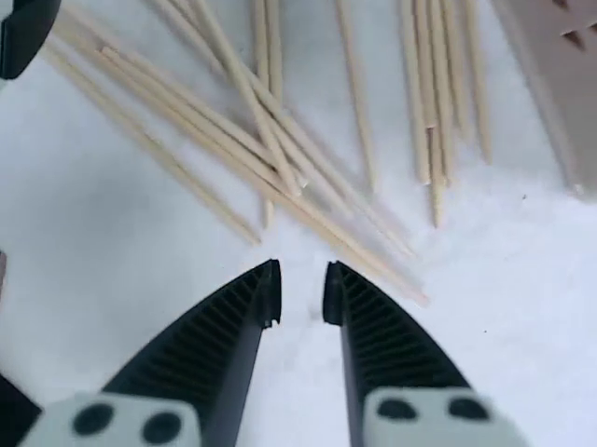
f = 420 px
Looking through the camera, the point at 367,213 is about 209 millimeters away.
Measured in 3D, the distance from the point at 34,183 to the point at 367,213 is 158 millimeters.
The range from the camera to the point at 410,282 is 218 millimeters.
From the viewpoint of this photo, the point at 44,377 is 217 millimeters away.
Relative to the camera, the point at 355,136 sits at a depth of 199 millimeters.
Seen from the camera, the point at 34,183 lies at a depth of 196 millimeters.
